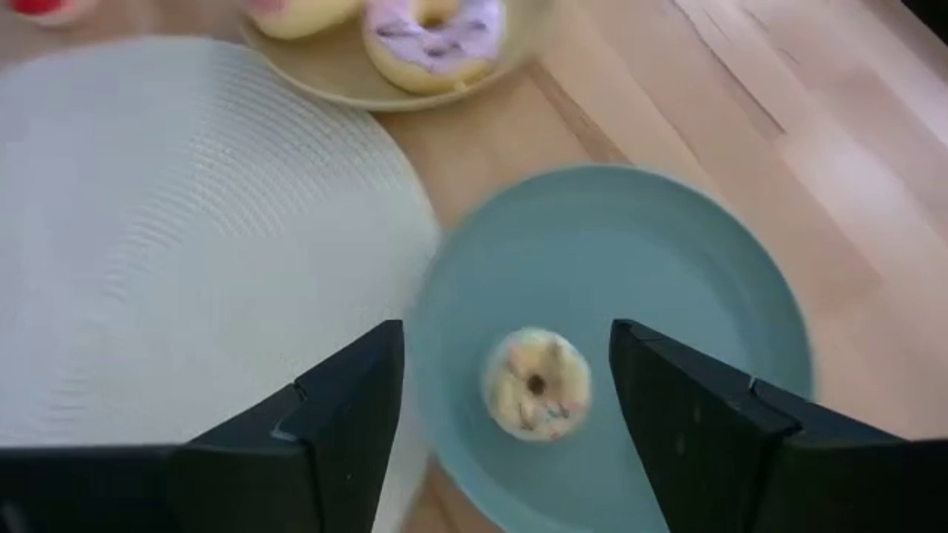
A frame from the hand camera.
* **the teal plate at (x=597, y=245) horizontal offset from tool tip:** 2 inches right
* **fingertips → the cream mini donut at (x=538, y=382):** 4 inches
* **distance from camera to the teal plate:** 10 inches
